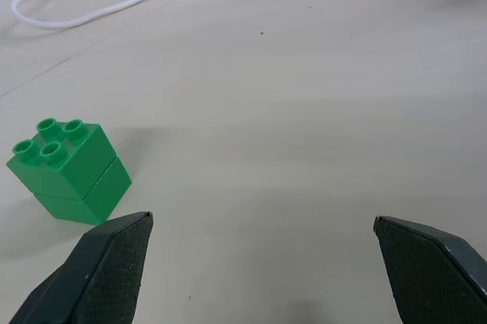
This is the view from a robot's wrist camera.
Prompt: Could you tell me the width of the green cube? No need to be exact.
Response: approximately 52 mm

